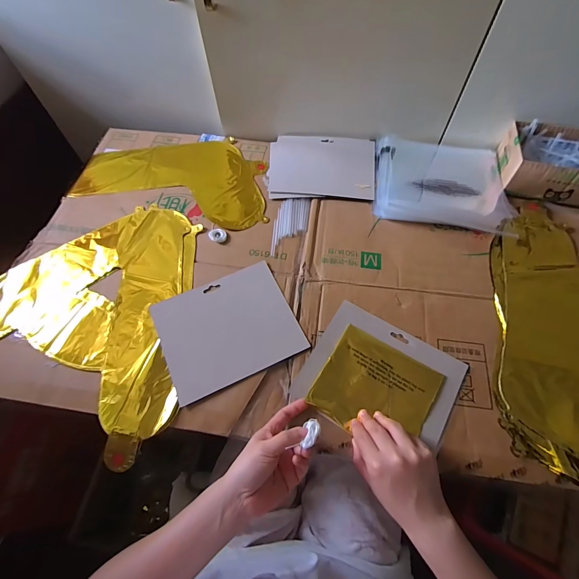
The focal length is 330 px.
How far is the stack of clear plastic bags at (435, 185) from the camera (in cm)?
61.5
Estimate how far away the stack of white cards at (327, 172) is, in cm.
64.5
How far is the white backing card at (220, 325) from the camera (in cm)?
49.2
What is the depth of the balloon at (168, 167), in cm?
65.3
